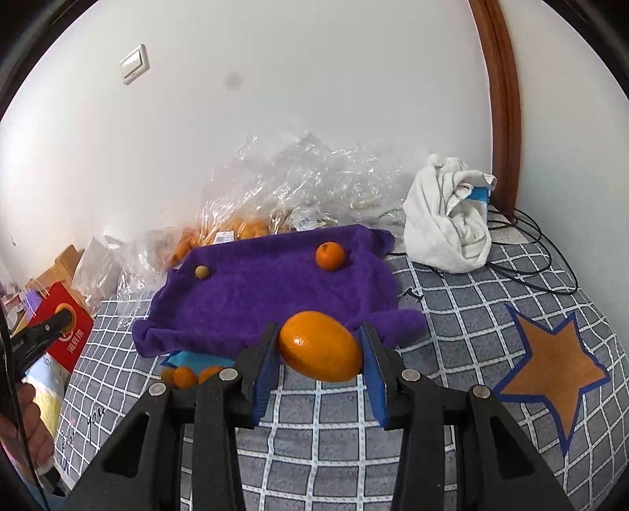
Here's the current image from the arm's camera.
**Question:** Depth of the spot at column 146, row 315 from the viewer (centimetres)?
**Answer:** 36.8

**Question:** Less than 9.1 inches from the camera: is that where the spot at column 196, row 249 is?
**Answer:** No

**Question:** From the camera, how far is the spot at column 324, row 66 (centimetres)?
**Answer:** 34.8

